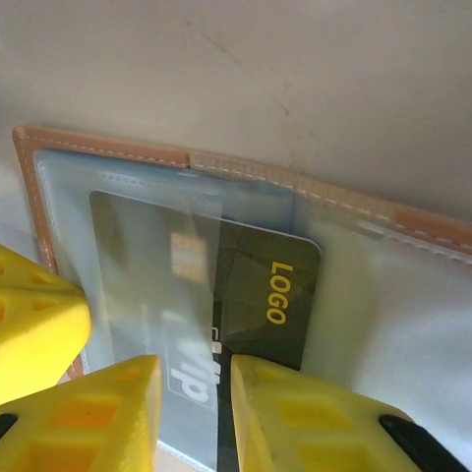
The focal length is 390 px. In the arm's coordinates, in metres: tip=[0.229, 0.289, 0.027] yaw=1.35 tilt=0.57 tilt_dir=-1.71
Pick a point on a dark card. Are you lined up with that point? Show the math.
Dark card: at (268, 285)
Spot straight below the gripper: (213, 355)
Offset right in the picture ≈ 0.013 m
Offset up in the picture ≈ 0.026 m
Picture right, in the arm's axes = (cos(yaw), sin(yaw)) = (cos(1.35), sin(1.35)) = (0.219, 0.976)
Picture up, in the arm's axes = (-sin(yaw), cos(yaw)) = (-0.976, 0.219)
Move = offset right · picture right + offset up · picture up = 0.013 · (0.219, 0.976) + 0.026 · (-0.976, 0.219) = (-0.023, 0.018) m
Target = tip + move = (0.229, 0.289) + (-0.023, 0.018) = (0.206, 0.307) m
Distance to move = √((-0.023)² + 0.018²) = 0.029 m
Lined up (within 0.02 m)? 0.029 ≥ 0.02, so no
